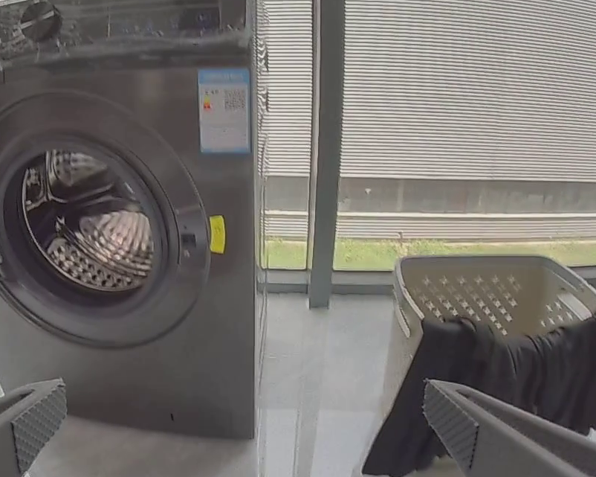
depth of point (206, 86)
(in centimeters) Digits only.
45.2
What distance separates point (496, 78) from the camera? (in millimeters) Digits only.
1079
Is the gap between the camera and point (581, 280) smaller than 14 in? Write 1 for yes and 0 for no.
0
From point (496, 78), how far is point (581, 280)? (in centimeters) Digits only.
68.9
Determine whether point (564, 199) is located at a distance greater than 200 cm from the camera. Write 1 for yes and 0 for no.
0
